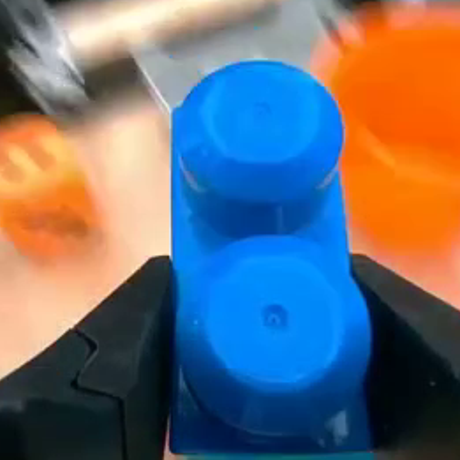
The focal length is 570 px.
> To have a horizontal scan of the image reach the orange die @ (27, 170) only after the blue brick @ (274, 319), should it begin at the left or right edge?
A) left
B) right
B
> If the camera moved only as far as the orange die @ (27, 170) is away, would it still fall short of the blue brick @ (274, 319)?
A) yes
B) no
B
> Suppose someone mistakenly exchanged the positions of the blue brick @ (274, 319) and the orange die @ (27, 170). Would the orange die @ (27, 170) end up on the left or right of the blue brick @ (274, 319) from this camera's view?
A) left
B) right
B
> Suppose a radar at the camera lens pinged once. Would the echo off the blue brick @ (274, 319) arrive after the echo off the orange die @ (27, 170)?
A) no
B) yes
A
